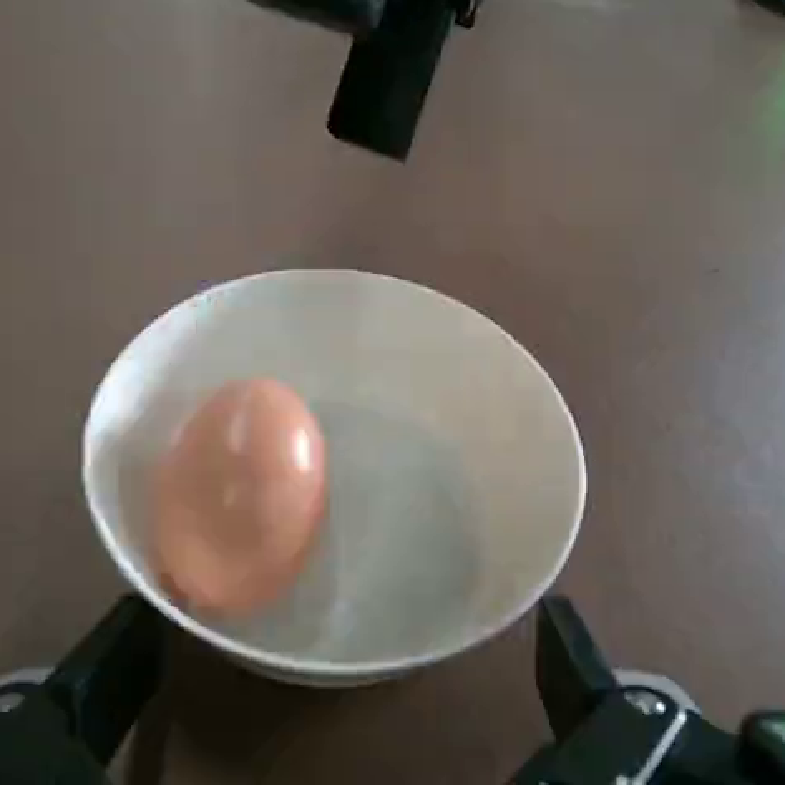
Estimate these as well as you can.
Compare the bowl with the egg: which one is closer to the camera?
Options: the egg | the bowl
the egg
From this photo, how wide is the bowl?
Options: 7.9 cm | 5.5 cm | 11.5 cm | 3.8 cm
11.5 cm
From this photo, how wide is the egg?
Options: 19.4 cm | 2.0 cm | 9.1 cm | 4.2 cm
4.2 cm
